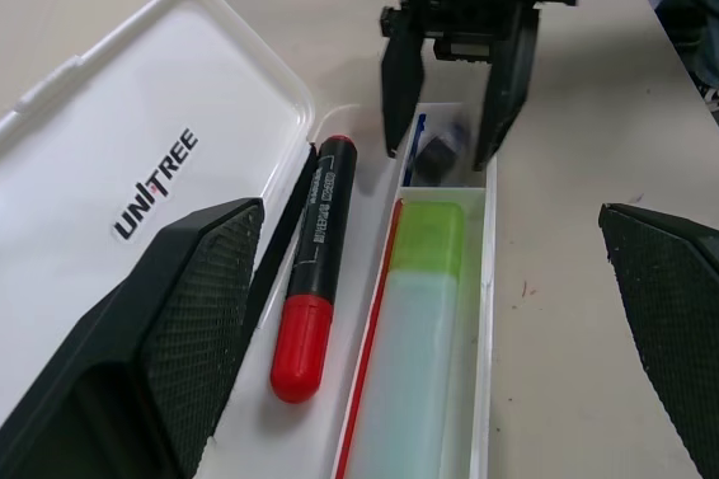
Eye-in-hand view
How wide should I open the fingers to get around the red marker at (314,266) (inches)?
about 0.6 in
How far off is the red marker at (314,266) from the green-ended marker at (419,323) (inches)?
about 1.6 in
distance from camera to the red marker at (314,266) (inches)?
about 6.9 in
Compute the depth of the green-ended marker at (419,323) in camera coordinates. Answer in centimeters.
about 16.9 cm
